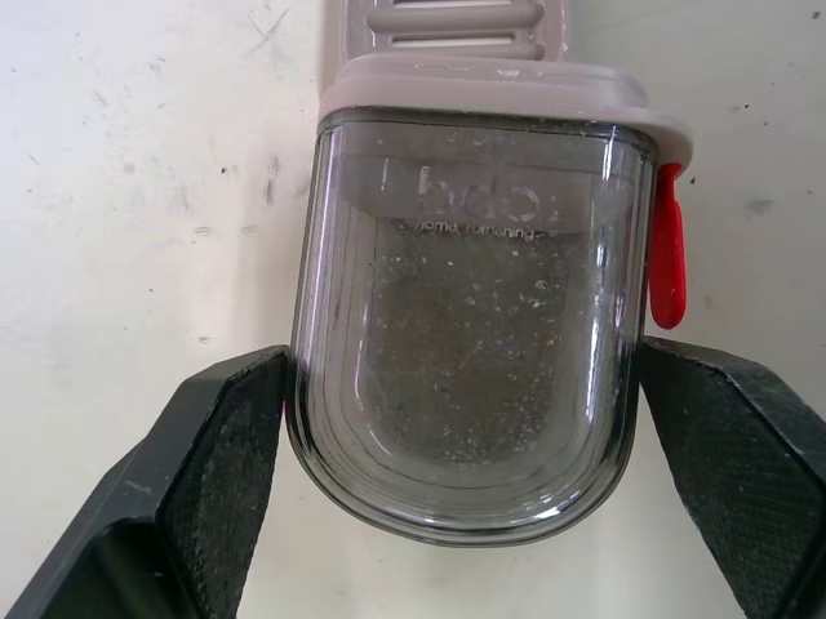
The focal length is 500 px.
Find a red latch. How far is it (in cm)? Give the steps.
Pixel: (666, 280)
Endpoints: (667, 165), (667, 328)
Apparent span = 328 - 165 = 163 px
Actual span ≈ 3.4 cm
Depth = focal length × actual span / apparent span = 500 × 3.4 / 163 = 10.4 cm
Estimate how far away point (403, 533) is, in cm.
9.7
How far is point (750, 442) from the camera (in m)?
0.07
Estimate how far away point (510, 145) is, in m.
0.09
